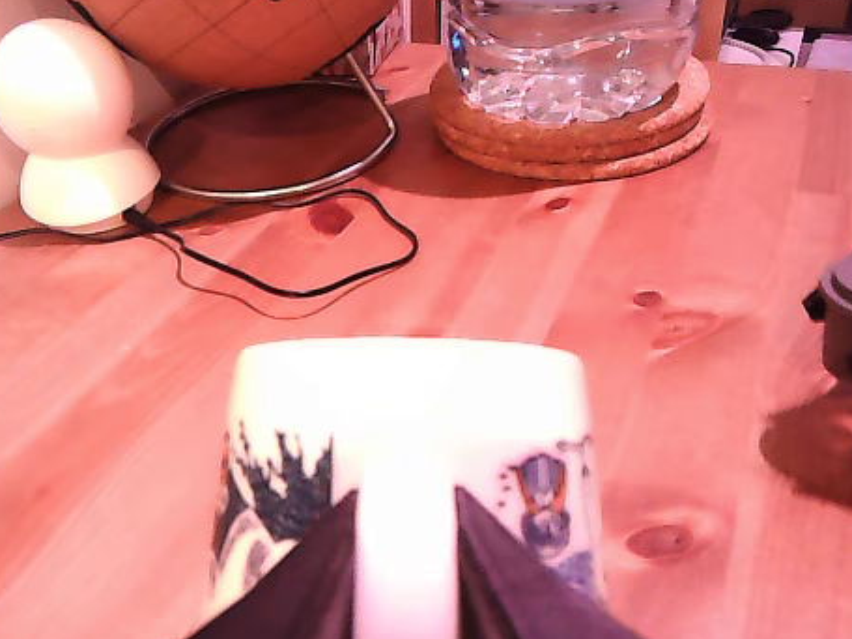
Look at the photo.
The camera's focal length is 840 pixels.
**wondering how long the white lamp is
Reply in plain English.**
The span of the white lamp along its longest direction is 0.121 metres.

